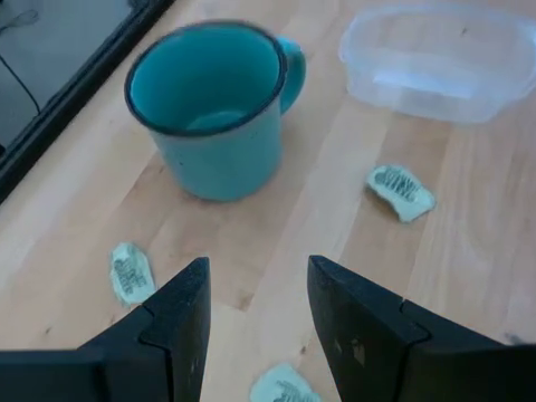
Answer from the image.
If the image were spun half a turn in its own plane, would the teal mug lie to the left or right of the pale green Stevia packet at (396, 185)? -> right
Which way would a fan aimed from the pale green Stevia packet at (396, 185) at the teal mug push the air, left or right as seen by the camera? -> left
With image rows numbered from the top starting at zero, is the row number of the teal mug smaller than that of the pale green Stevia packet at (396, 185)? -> yes
